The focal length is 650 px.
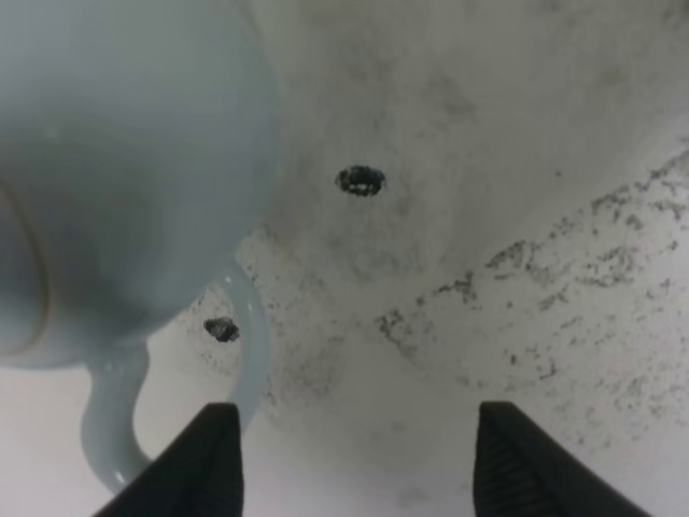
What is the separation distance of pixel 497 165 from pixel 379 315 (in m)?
0.052

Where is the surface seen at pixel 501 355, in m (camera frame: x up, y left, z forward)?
(-0.022, -0.037, 0.159)

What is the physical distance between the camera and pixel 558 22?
0.382 ft

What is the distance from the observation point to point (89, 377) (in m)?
0.233

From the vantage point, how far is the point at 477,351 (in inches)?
6.35

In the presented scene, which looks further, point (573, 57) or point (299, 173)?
point (299, 173)

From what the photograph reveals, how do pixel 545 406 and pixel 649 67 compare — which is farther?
pixel 545 406

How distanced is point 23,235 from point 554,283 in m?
0.105

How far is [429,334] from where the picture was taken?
0.540 ft

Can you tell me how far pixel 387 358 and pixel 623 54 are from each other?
0.093 m

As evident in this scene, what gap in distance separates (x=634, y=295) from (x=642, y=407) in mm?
31

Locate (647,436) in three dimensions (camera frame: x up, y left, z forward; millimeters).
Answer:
(-41, -70, 156)

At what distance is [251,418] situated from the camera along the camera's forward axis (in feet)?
0.676

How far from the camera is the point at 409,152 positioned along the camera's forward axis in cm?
14.0

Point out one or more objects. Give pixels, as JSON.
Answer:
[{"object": "blue porcelain teapot", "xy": [120, 183]}]

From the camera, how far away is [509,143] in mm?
131

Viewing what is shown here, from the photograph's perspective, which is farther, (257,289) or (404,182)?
(257,289)

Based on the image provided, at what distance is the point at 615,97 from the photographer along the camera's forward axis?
119 mm
